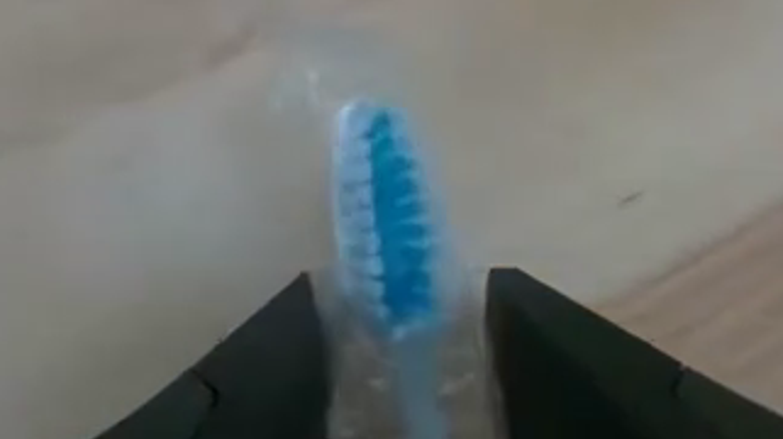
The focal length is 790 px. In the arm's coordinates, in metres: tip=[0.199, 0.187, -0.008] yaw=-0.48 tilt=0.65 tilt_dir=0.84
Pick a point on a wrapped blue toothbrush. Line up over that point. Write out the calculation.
Wrapped blue toothbrush: at (389, 215)
Spot straight below the gripper: (416, 300)
Gap right in the picture ≈ -0.006 m
Gap up in the picture ≈ 0.011 m
Picture right, in the arm's axes = (cos(yaw), sin(yaw)) = (cos(-0.48), sin(-0.48)) = (0.887, -0.462)
Picture up, in the arm's axes = (-sin(yaw), cos(yaw)) = (0.462, 0.887)
Move = gap right × picture right + gap up × picture up = -0.006 × (0.887, -0.462) + 0.011 × (0.462, 0.887) = (0.000, 0.013) m
New position = tip + move = (0.199, 0.187) + (0.000, 0.013) = (0.199, 0.200) m
Length of the move = √(0.000² + 0.013²) = 0.013 m
Lined up before moving (within 0.02 m)? 0.013 < 0.02, so yes
